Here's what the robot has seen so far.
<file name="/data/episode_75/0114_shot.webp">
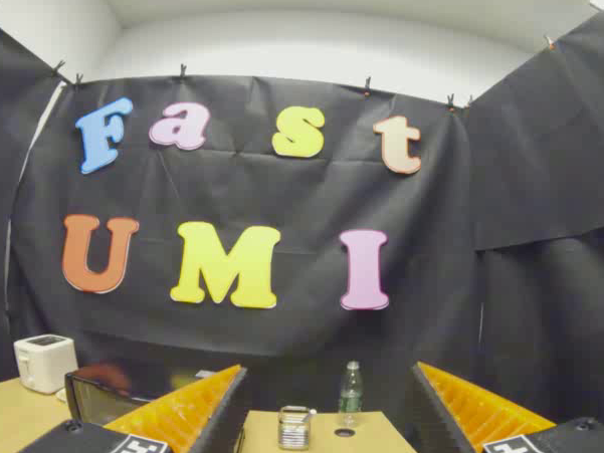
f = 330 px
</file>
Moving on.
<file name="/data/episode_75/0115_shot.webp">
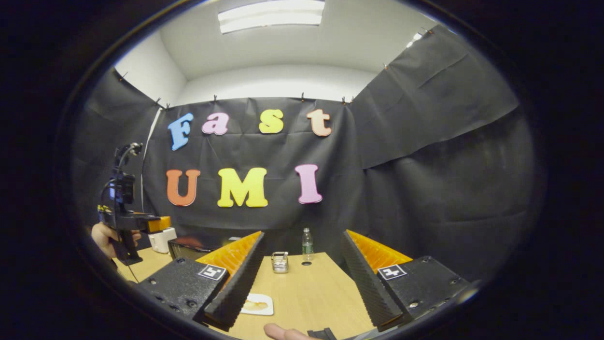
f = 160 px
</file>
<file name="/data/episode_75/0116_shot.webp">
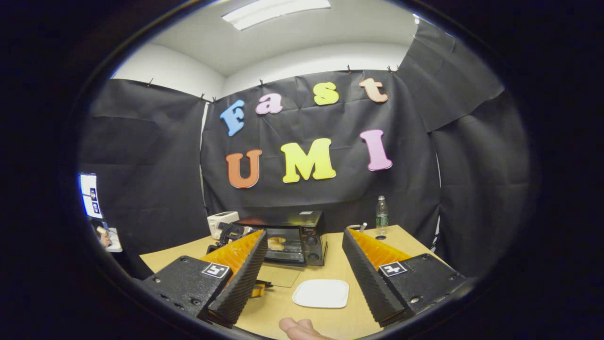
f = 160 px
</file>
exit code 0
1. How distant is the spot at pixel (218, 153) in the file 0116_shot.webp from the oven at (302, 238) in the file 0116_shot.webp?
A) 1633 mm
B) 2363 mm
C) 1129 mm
C) 1129 mm
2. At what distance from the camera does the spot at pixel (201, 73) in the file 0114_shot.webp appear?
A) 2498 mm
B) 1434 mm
B) 1434 mm
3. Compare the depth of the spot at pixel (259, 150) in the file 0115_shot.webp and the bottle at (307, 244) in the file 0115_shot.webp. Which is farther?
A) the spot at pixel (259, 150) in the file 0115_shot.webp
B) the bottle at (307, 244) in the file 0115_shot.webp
A) the spot at pixel (259, 150) in the file 0115_shot.webp
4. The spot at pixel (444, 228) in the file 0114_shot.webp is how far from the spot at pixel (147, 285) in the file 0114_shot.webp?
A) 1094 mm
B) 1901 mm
A) 1094 mm
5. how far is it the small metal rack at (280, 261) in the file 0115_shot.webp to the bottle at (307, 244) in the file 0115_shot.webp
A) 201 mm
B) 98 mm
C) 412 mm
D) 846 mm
A) 201 mm
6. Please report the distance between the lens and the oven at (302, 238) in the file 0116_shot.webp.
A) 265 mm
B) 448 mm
B) 448 mm
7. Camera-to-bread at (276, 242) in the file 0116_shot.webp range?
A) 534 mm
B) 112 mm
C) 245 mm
A) 534 mm
